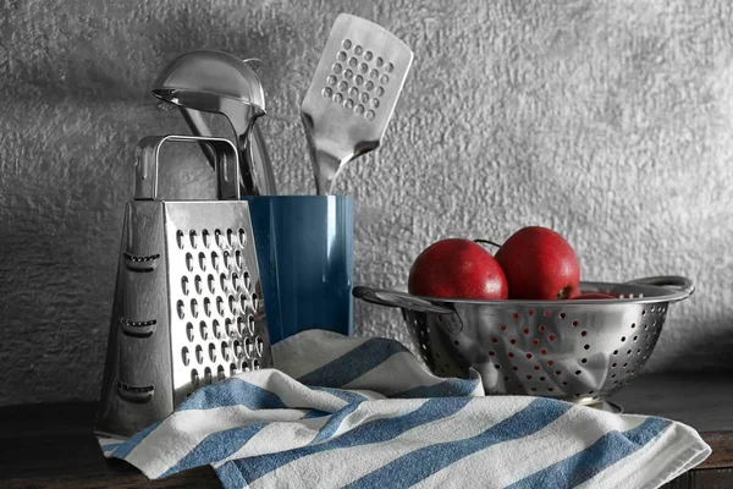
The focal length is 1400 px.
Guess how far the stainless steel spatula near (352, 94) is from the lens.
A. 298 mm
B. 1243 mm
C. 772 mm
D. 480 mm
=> B
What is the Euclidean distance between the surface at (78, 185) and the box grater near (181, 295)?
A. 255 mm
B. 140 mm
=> A
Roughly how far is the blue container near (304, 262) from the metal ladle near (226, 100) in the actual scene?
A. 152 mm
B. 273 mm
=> A
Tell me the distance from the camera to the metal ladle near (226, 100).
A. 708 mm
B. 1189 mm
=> B
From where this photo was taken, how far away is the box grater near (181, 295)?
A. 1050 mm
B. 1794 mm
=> A
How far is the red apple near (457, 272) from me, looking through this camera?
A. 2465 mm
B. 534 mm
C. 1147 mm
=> C
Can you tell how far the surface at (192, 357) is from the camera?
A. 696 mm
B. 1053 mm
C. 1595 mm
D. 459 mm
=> B
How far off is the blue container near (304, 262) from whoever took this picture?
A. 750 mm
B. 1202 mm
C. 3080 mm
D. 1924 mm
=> B
